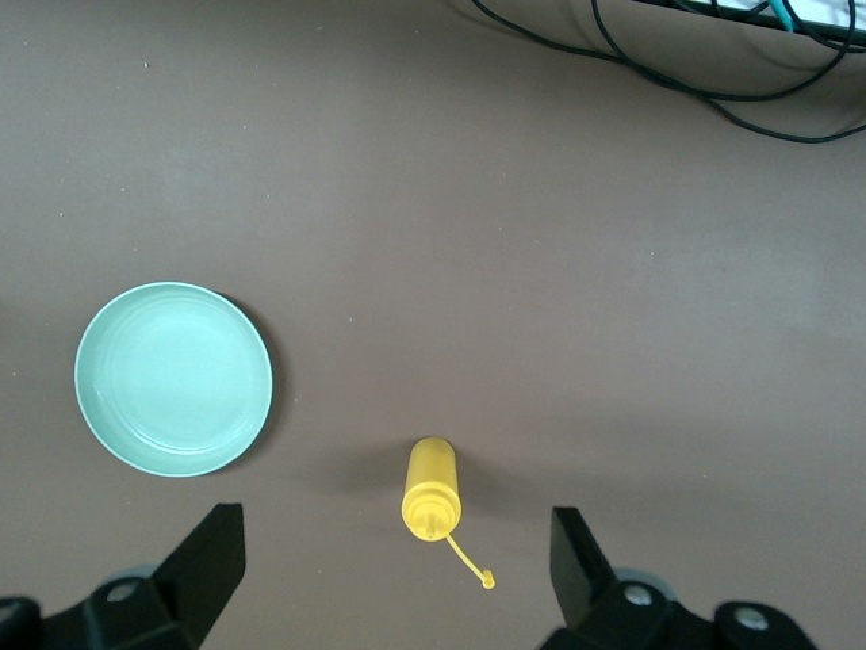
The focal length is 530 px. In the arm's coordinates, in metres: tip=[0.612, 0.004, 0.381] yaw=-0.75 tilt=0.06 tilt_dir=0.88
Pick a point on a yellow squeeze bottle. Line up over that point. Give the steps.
Yellow squeeze bottle: pixel (430, 508)
Where the gripper would land: (423, 364)
Gap right in the picture: about 0.007 m
Gap up in the picture: about -0.094 m
Picture right, in the arm's axes = (cos(yaw), sin(yaw)) = (cos(-0.75), sin(-0.75)) = (0.732, -0.682)
Picture up, in the arm's axes = (-sin(yaw), cos(yaw)) = (0.682, 0.732)
Move = gap right * picture right + gap up * picture up = 0.007 * (0.732, -0.682) + (-0.094) * (0.682, 0.732) = (-0.059, -0.074) m
Goal = tip + move = (0.612, 0.004) + (-0.059, -0.074) = (0.553, -0.070) m
Distance to move = sqrt((-0.059)^2 + (-0.074)^2) = 0.095 m
Lined up before the move (within 0.02 m)? 0.095 >= 0.02, so no
